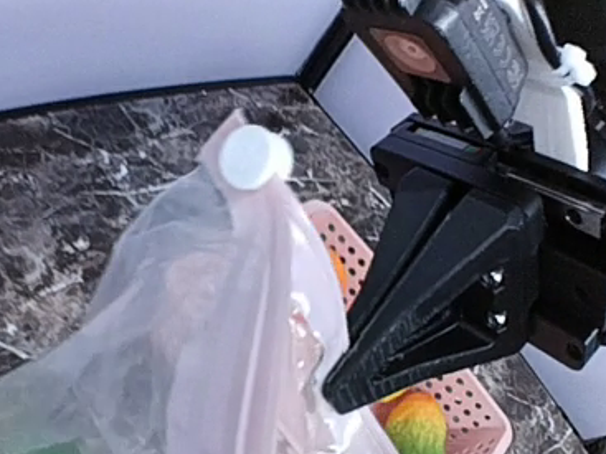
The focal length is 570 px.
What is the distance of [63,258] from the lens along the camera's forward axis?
459mm

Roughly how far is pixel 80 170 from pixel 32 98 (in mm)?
122

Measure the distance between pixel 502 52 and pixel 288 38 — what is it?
70.7 centimetres

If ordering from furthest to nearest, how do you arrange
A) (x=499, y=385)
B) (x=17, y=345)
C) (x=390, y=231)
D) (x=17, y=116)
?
(x=499, y=385) > (x=17, y=116) > (x=17, y=345) > (x=390, y=231)

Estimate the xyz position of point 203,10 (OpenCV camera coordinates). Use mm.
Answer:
(-116, -263, 646)

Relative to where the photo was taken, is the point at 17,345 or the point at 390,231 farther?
the point at 17,345

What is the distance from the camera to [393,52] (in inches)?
5.73

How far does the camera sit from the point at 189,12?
2.065ft

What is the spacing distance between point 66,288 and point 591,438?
747 mm

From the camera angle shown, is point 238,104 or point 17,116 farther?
point 238,104

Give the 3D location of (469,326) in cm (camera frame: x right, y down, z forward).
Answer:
(5.8, 3.4, 19.0)

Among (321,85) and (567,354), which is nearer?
(567,354)

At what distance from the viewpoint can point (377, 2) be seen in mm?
131

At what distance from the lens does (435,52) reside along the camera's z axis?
0.438 feet

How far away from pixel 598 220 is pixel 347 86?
74.4 centimetres

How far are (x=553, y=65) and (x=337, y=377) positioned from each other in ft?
0.360

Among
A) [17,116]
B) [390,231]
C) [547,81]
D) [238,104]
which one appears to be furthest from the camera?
[238,104]

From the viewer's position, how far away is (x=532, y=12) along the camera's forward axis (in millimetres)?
135

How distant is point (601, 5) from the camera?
0.181 metres

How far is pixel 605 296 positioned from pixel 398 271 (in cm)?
7.0

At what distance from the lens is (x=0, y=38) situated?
47.8 centimetres

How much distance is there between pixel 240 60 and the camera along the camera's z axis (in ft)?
2.534

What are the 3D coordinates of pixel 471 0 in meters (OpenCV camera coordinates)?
(0.040, -0.054, 0.124)
